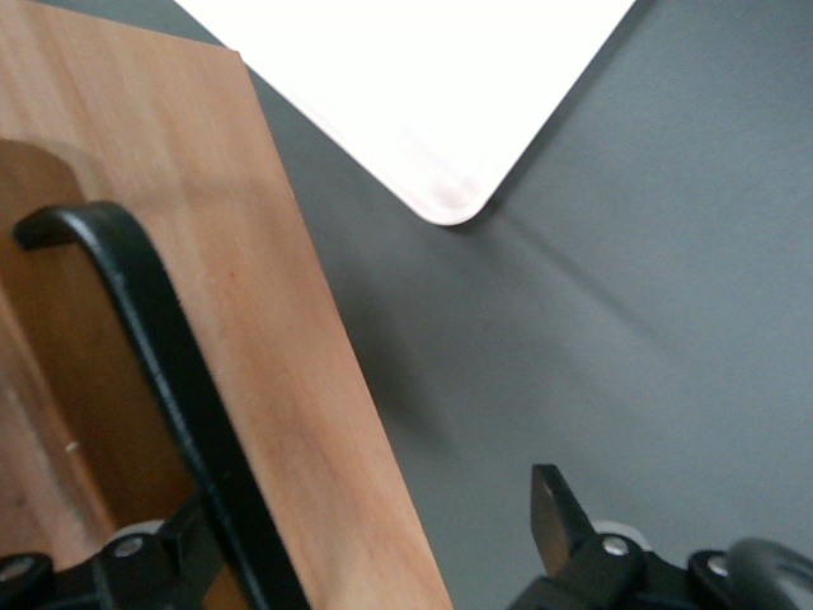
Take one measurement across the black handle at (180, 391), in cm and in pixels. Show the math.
Real span ≈ 10.5 cm
Edge pixels: (61, 206), (290, 561)
Span in pixels = √((290 - 61)² + (561 - 206)²) = 422 px
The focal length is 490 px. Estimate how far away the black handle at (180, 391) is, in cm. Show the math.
Distance = focal length · real span / span in pixels = 490 · 10.5 / 422 = 12.2 cm
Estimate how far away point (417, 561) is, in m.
0.21
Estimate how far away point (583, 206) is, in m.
0.32
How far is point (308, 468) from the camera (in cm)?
17.5
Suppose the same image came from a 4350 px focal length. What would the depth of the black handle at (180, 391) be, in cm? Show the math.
Distance = focal length · real span / span in pixels = 4350 · 10.5 / 422 = 108.2 cm
